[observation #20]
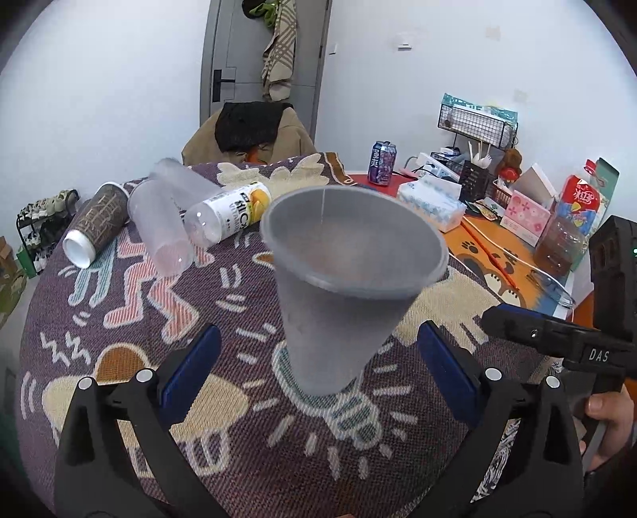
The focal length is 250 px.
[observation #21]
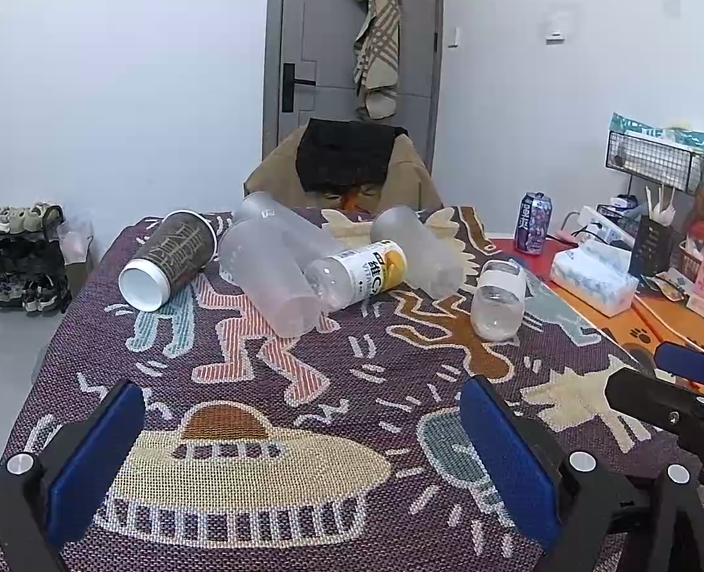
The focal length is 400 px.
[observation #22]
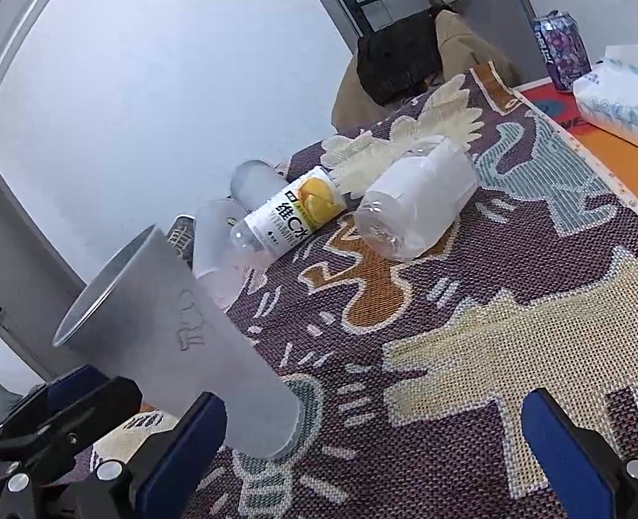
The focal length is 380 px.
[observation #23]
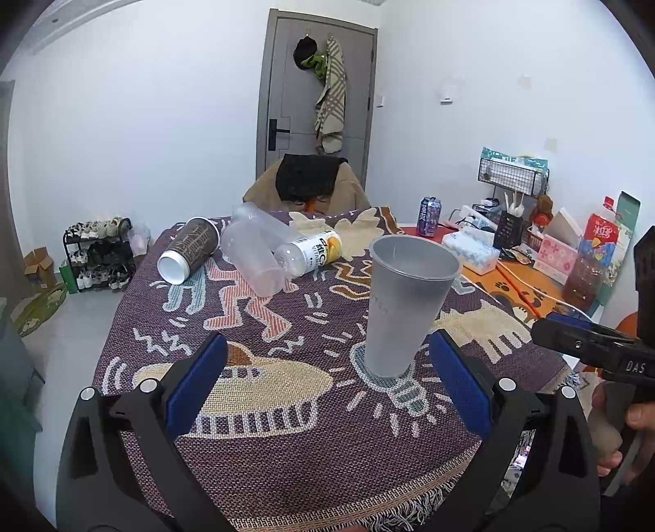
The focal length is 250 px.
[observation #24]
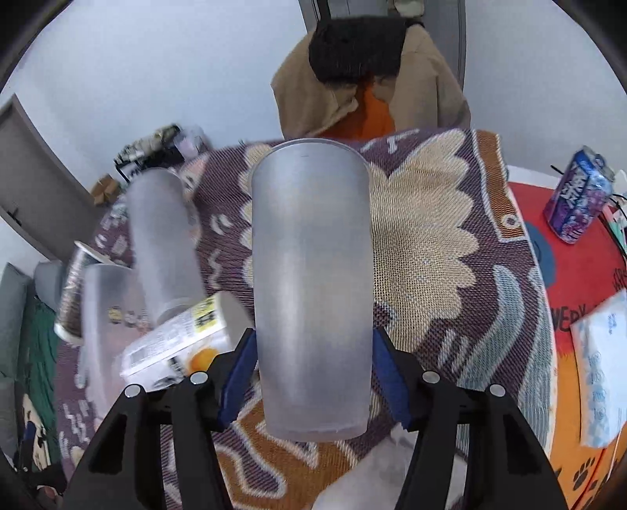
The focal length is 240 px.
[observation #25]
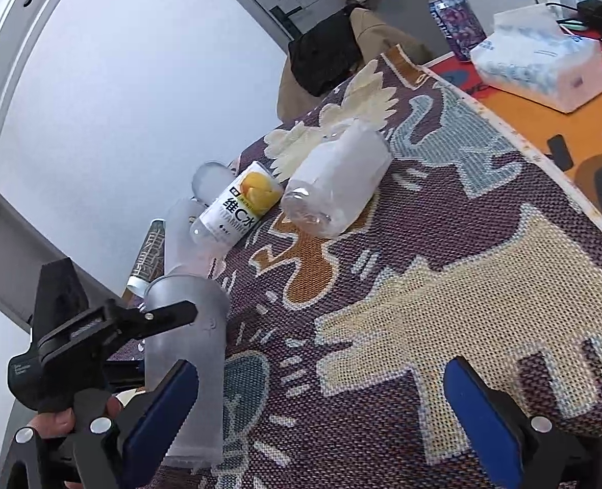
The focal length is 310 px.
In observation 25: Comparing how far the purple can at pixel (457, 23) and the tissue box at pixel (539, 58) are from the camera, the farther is the purple can.
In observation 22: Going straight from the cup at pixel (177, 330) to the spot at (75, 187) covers 265.1 centimetres.
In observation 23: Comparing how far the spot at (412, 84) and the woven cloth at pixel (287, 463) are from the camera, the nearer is the woven cloth at pixel (287, 463).
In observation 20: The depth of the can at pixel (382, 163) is 58.1 centimetres.
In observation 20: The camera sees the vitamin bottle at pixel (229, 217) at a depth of 31.1 centimetres.
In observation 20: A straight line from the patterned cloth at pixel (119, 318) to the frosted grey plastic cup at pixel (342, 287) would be 27.0 centimetres long.
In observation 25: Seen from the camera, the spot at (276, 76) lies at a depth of 160.1 centimetres.
